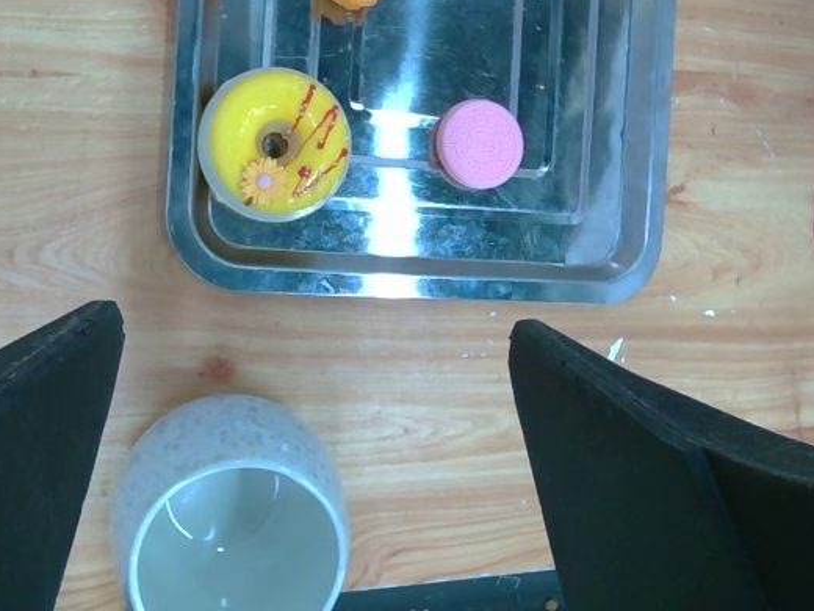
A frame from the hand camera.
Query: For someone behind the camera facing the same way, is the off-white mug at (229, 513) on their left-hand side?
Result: yes
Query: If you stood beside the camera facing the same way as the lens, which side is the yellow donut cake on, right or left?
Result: left
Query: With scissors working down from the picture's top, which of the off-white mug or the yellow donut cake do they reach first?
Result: the yellow donut cake
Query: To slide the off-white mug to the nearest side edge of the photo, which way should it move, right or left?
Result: left
